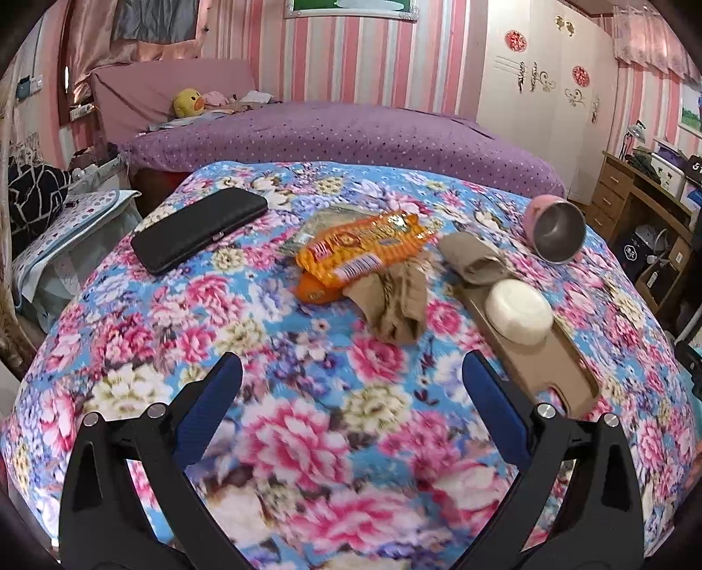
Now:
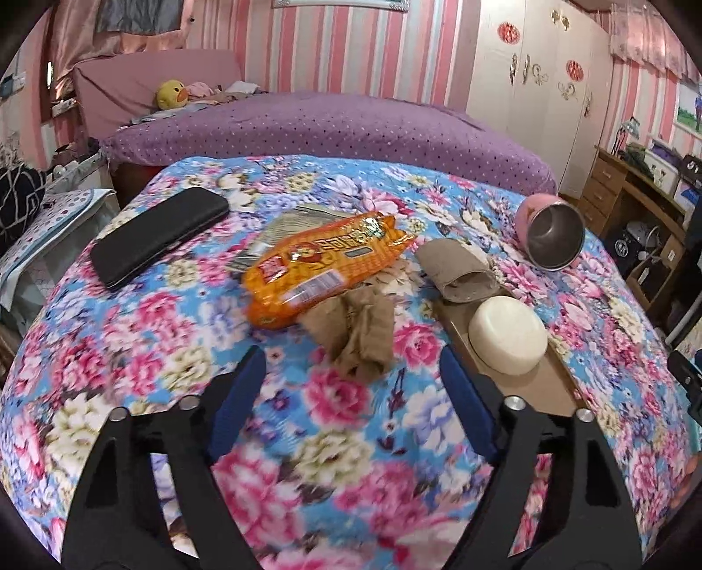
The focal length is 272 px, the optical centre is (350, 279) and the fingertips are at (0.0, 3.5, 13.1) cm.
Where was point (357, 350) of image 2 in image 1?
[398, 311]
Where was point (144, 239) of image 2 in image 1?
[187, 231]
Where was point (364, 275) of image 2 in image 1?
[396, 259]
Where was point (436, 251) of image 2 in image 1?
[454, 242]
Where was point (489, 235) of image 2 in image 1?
[500, 233]
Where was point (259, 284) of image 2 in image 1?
[312, 262]
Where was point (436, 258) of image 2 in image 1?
[455, 247]
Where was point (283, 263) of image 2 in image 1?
[328, 247]
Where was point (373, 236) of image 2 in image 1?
[400, 230]
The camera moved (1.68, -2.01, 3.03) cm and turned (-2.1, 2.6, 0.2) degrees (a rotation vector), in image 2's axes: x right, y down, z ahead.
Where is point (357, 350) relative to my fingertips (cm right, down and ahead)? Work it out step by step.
In image 1: (398, 311)
Lens distortion: small
With the camera's turn undone = (398, 311) rotated by (2.1, -2.6, -0.2) degrees = (385, 301)
Parallax in y = 301 − 350 = -49 px
Pixels from centre = 301 − 279 = 22 px
Depth = (focal length × move down − pixels from centre × move ahead) ÷ parallax = (272 × (-2.01) − 22 × 3.03) ÷ (-49) = (-546.72 − 66.66) ÷ (-49) = -613.38 ÷ (-49) = 12.5 cm
Right of the camera = (x − centre x) × depth ÷ focal length = (357 − 350) × 12.5 ÷ 272 = 0.3 cm
Down from the camera = (y − centre y) × depth ÷ focal length = (350 − 279) × 12.5 ÷ 272 = 3.3 cm
From the fingertips = (right, down, depth) − fingertips = (0.3, 3.3, 12.5) − (0.0, 3.5, 13.1) = (0.3, -0.2, -0.6) cm
Would closing now pinch that exact spot? yes
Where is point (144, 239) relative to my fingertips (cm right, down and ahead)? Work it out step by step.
In image 1: (187, 231)
Lens distortion: too large to triangulate
Estimated depth ≈ 19.6 cm
Right of the camera ≈ -19.1 cm
Down from the camera ≈ -3.7 cm
From the fingertips = (right, down, depth) − fingertips = (-19.1, -3.7, 19.6) − (0.0, 3.5, 13.1) = (-19.1, -7.2, 6.5) cm
Would closing now pinch that exact spot? no
